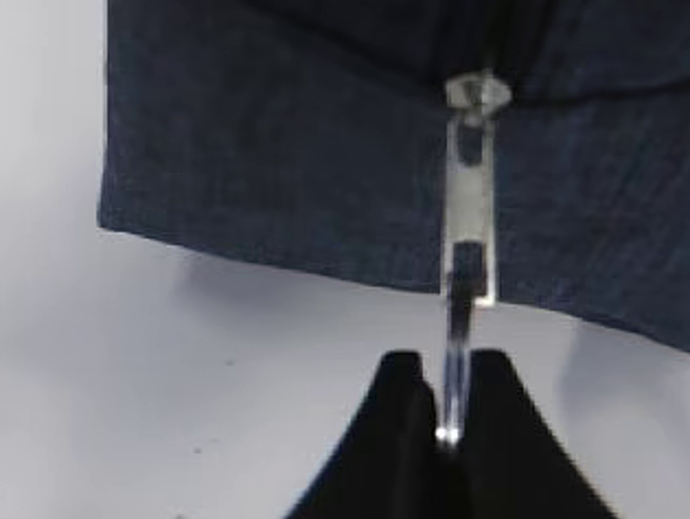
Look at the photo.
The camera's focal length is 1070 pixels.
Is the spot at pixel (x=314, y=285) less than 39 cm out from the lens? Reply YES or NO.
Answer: YES
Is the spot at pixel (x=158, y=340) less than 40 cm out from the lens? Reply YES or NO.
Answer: YES
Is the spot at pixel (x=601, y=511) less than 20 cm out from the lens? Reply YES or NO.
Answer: YES
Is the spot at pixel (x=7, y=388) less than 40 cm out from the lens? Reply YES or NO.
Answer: YES
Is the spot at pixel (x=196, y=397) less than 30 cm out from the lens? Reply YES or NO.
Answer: YES
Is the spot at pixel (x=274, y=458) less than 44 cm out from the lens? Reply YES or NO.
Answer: YES
